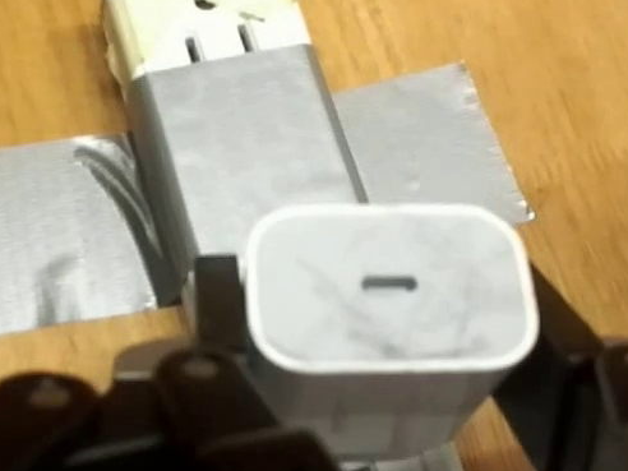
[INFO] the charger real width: 0.044 meters
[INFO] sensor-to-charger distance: 0.140 meters
